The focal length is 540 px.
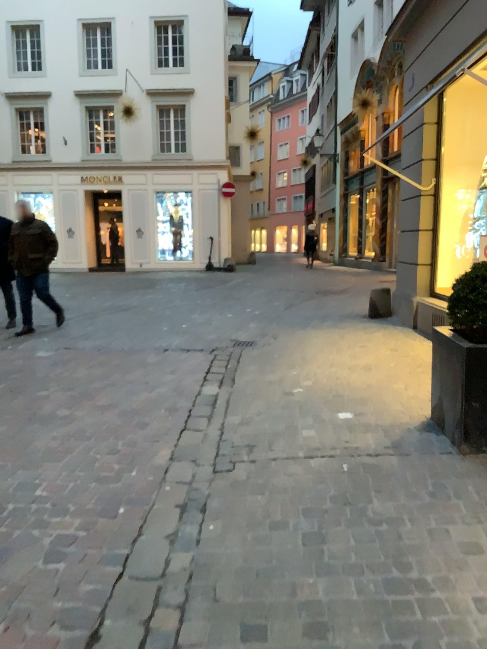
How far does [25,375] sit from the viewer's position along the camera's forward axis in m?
4.67

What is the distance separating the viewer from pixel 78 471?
9.28 feet

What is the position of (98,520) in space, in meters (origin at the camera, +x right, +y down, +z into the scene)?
(-0.63, 0.88, 2.37)

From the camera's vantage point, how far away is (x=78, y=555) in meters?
2.11

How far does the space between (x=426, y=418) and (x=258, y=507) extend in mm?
1473

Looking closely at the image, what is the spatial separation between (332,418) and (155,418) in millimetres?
1178

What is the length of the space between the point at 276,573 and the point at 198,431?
1.50 m

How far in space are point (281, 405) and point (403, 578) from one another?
6.41ft

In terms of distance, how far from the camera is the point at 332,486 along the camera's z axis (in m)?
2.62

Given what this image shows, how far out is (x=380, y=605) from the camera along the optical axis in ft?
5.90

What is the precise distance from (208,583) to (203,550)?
0.67 ft

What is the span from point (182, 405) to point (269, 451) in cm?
101

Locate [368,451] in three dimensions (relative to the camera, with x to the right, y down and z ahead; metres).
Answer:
(0.69, 0.74, 3.00)

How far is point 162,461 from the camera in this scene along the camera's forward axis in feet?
9.77

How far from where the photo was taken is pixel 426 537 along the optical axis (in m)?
2.17

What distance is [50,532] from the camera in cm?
226

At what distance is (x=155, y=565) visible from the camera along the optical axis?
6.78ft

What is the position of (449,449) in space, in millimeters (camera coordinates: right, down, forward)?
(1125, 716, 2955)
